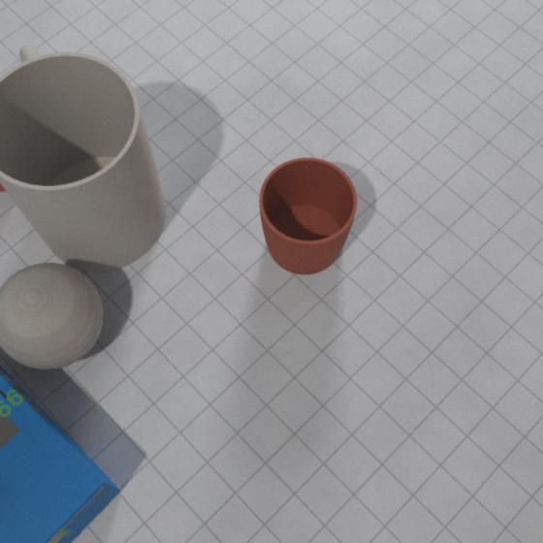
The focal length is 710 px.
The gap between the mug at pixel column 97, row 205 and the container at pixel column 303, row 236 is 58 mm.
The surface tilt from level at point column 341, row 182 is 88 deg.
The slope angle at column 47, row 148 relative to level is 89 deg.
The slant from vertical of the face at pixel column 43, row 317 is 67 deg.
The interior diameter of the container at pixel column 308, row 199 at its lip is 49 mm.
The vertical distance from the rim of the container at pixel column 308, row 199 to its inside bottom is 46 mm.
